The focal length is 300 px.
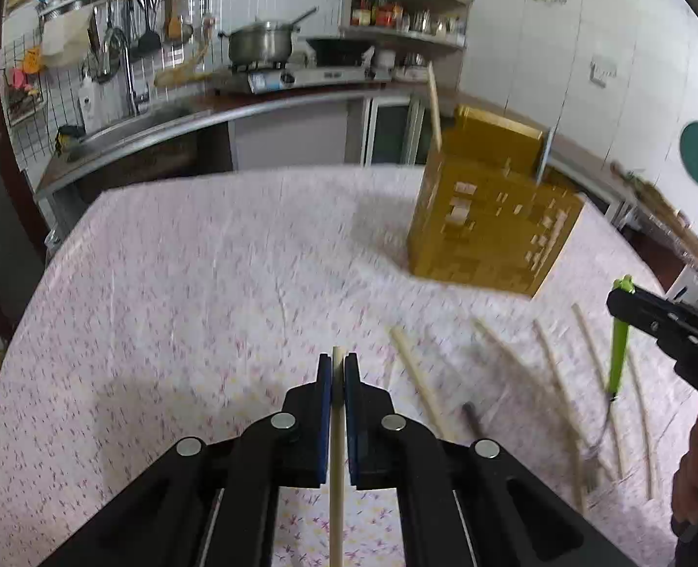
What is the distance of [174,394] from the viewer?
189 millimetres

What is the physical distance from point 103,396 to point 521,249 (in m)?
0.404

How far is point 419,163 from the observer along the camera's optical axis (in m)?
1.464

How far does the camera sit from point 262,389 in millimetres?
205

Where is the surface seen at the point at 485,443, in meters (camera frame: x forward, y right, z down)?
(0.064, 0.035, 0.040)

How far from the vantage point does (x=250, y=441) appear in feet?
0.215

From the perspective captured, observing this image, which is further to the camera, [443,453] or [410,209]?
[410,209]

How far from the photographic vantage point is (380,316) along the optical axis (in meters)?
0.264

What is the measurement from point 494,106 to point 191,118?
1534 millimetres

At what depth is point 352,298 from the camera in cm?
27.5

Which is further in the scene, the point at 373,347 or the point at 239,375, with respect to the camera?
the point at 373,347

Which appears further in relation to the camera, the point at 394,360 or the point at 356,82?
the point at 356,82

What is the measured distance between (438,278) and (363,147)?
1.107 meters

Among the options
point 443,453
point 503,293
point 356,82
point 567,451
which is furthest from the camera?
point 356,82

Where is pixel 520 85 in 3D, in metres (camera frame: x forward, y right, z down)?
(1.228, 0.986, -1.125)

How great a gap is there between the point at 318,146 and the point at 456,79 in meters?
1.131

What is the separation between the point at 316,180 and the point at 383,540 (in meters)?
0.430

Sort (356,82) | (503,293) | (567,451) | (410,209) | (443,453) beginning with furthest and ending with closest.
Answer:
(356,82) > (410,209) > (503,293) > (567,451) > (443,453)

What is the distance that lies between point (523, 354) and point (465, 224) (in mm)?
135

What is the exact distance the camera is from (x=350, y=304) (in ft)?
0.887

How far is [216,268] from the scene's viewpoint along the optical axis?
0.283m

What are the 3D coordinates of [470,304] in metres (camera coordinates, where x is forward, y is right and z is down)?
(0.285, 0.122, 0.020)

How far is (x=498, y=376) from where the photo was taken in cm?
23.0
